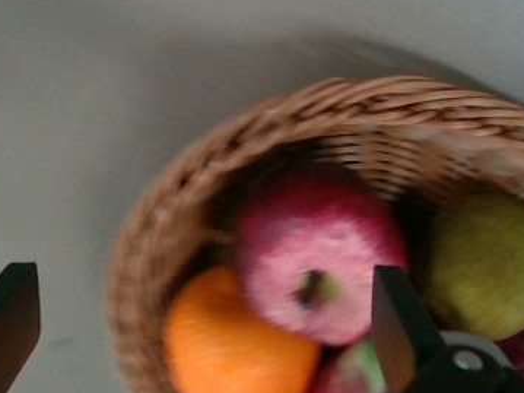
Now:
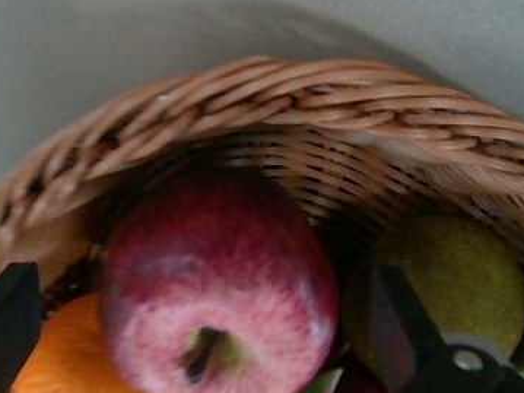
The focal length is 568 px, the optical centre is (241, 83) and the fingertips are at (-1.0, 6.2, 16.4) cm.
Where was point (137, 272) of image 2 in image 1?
[260, 232]
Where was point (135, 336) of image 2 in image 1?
[260, 277]
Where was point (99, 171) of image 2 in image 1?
[227, 166]
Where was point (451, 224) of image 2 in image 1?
[495, 199]
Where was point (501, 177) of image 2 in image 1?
out of view
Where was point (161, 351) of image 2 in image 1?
[280, 287]
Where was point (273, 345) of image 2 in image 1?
[359, 280]
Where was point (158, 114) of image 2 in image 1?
[266, 123]
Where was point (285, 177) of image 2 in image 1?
[361, 170]
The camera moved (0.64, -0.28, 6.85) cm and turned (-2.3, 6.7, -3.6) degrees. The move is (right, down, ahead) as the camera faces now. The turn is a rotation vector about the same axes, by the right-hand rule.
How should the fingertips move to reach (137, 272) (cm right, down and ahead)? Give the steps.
In image 1: (260, 232)
Lens distortion: small
Without the rotation = (260, 232) rotated by (2.3, -6.7, 3.6) degrees = (185, 207)
Disparity in y = 207 - 272 = -65 px
Pixels from centre = 207 - 83 = 124 px
Depth = (focal length * move down - pixels from centre * move ahead) / disparity = (568 * (-0.28) - 124 * 6.85) / (-65) = (-159.04 - 849.4) / (-65) = -1008.44 / (-65) = 15.5 cm
Right of the camera = (x - centre x) * depth / focal length = (137 - 241) * 15.5 / 568 = -2.8 cm
Down from the camera = (y - centre y) * depth / focal length = (272 - 83) * 15.5 / 568 = 5.2 cm
Offset = (right, down, depth) - fingertips = (-2.8, 5.2, 15.5) - (-1.0, 6.2, 16.4) = (-1.8, -1.0, -0.9) cm
Would closing now pinch that exact spot? maybe
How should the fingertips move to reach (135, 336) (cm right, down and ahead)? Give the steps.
In image 1: (260, 277)
Lens distortion: small
Without the rotation = (260, 277) rotated by (2.3, -6.7, 3.6) degrees = (182, 251)
Disparity in y = 251 - 336 = -85 px
Pixels from centre = 251 - 83 = 168 px
Depth = (focal length * move down - pixels from centre * move ahead) / disparity = (568 * (-0.28) - 168 * 6.85) / (-85) = (-159.04 - 1150.8) / (-85) = -1309.84 / (-85) = 15.4 cm
Right of the camera = (x - centre x) * depth / focal length = (135 - 241) * 15.4 / 568 = -2.9 cm
Down from the camera = (y - centre y) * depth / focal length = (336 - 83) * 15.4 / 568 = 6.9 cm
Offset = (right, down, depth) - fingertips = (-2.9, 6.9, 15.4) - (-1.0, 6.2, 16.4) = (-1.9, 0.7, -1.0) cm
Would closing now pinch that exact spot? yes
